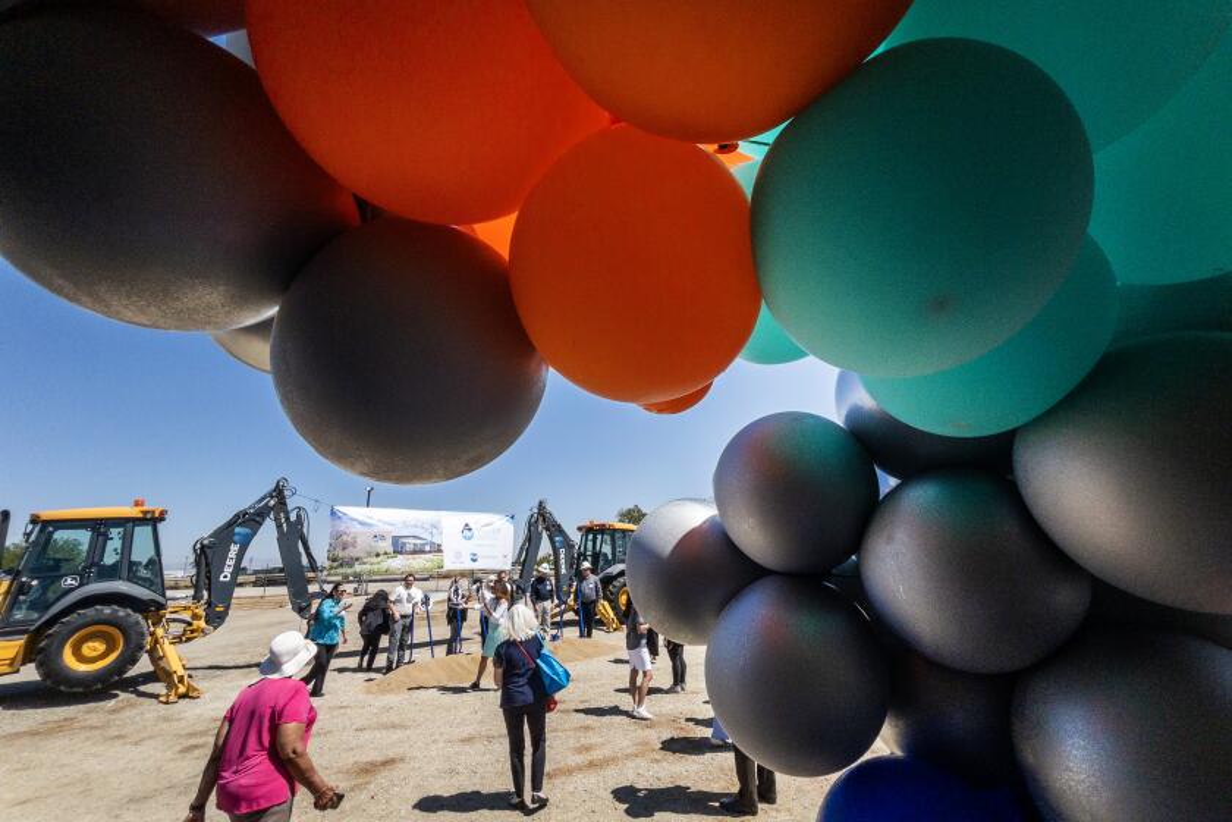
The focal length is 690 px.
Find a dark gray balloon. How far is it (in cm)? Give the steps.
Location: (407, 353)
Edges: (310, 264), (506, 446)
Span in pixels = sqrt((506 - 310)**2 + (446 - 264)**2) = 267 px
Physical span ~ 25.8 cm
Depth = focal length * physical span / span in pixels = 690 * 25.8 / 267 = 66.7 cm
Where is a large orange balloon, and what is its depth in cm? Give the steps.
Location: (635, 267)
Edges: (618, 126), (656, 399)
Span in pixels = sqrt((656 - 618)**2 + (399 - 126)**2) = 276 px
Physical span ~ 25.8 cm
Depth = focal length * physical span / span in pixels = 690 * 25.8 / 276 = 64.5 cm
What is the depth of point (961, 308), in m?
0.56
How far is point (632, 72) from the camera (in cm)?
54.4
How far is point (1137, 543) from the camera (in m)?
0.65
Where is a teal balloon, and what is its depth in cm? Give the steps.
Location: (923, 207)
Edges: (785, 328), (1058, 87)
Span in pixels = sqrt((1058 - 785)**2 + (328 - 87)**2) = 364 px
Physical span ~ 29.6 cm
Depth = focal length * physical span / span in pixels = 690 * 29.6 / 364 = 56.1 cm
